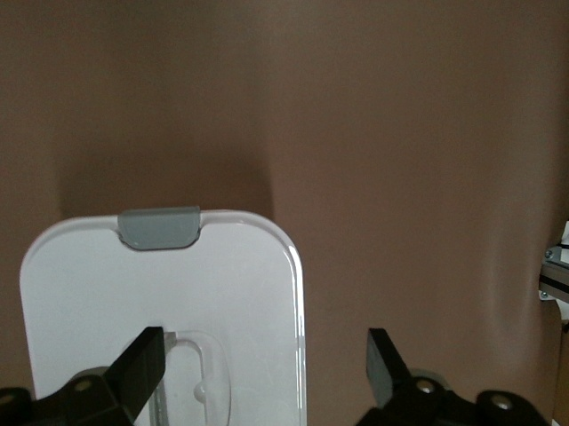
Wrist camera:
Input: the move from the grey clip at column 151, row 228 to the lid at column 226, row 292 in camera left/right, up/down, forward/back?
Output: right by 5.6cm, down by 5.6cm, forward by 2.2cm
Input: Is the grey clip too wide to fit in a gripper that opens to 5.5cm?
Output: no
